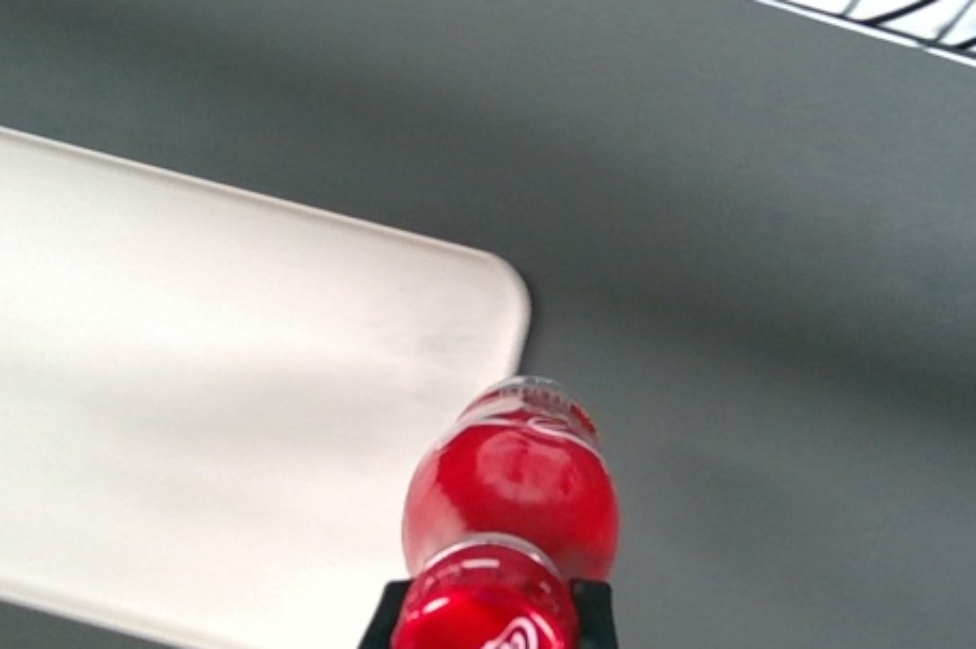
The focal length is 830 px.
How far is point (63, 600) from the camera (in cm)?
48.3
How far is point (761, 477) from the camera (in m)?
0.481
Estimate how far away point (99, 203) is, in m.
0.476
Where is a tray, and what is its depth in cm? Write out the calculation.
Location: (144, 389)
Endpoints: (104, 624), (217, 186)
Span in pixels = sqrt((217 - 104)**2 + (624 - 186)**2) = 452 px
Actual span ~ 26.8 cm
Distance = focal length * actual span / span in pixels = 830 * 26.8 / 452 = 49.2 cm
